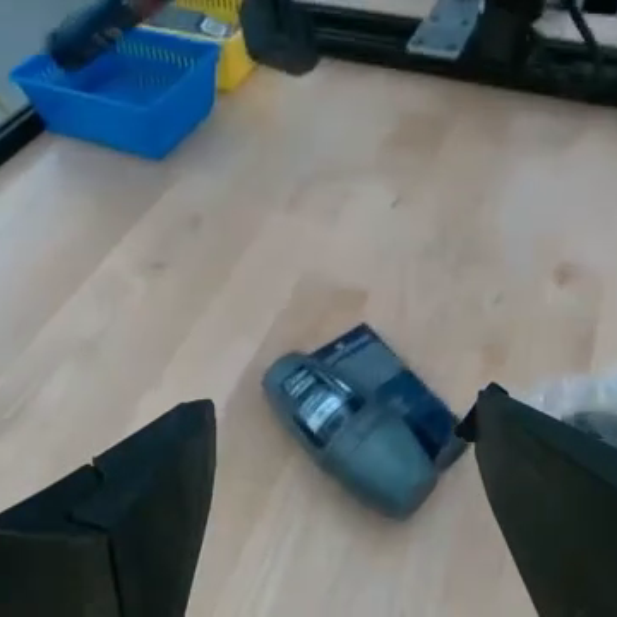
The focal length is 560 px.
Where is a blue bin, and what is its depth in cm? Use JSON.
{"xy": [136, 120], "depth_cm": 43.9}
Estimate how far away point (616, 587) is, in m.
0.066
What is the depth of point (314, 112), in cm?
50.5
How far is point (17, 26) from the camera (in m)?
2.604
